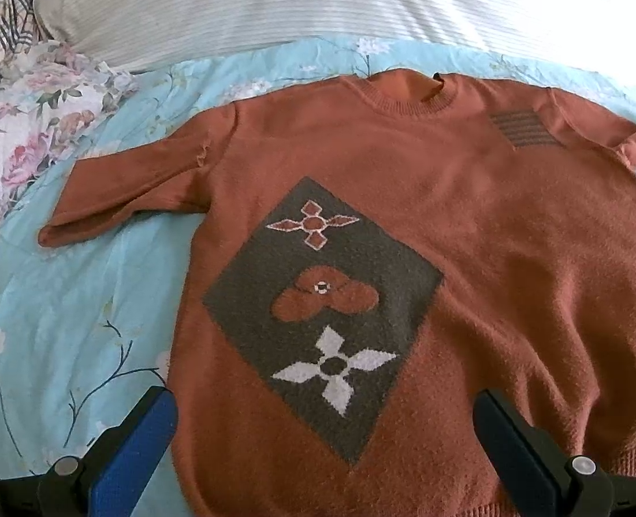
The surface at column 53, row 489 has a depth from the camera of 5.0 cm.
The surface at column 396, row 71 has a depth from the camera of 43.9 cm.
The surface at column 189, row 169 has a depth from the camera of 34.5 cm.
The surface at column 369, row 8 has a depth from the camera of 52.3 cm.
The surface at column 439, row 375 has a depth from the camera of 19.3 cm.
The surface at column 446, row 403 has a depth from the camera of 18.0 cm.
